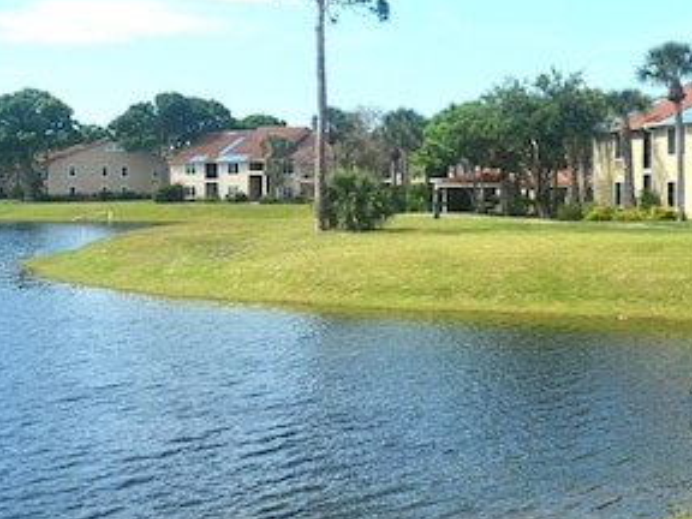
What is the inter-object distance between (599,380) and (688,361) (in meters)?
3.81

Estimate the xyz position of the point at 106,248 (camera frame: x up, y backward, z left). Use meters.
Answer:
(0.56, -60.11, 12.09)

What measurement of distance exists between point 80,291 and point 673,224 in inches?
1349

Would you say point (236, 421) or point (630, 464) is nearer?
point (630, 464)

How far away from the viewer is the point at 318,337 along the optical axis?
112 ft

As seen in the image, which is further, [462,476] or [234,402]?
[234,402]

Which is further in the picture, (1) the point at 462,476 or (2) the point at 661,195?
(2) the point at 661,195

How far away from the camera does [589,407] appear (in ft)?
76.0

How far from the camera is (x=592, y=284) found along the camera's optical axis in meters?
40.9

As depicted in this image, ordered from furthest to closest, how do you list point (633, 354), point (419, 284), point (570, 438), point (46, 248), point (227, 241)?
point (46, 248)
point (227, 241)
point (419, 284)
point (633, 354)
point (570, 438)

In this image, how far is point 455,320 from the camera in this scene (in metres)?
37.9

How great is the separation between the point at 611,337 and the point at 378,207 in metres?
29.2

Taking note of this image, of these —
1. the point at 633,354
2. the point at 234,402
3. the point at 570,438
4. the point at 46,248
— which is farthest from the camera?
the point at 46,248

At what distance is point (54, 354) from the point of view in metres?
31.2

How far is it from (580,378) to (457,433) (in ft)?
21.1

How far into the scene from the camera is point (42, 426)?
22.2 meters

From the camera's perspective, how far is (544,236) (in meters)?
52.3

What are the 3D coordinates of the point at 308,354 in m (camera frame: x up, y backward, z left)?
(-2.49, -30.94, 0.97)

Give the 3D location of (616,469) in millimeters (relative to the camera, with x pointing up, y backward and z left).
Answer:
(-3279, -18204, -4218)

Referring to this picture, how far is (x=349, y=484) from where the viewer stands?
17.7m

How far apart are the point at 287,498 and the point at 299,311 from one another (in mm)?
24242

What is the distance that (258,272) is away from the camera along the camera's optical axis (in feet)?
159

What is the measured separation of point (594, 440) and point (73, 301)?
2856 cm
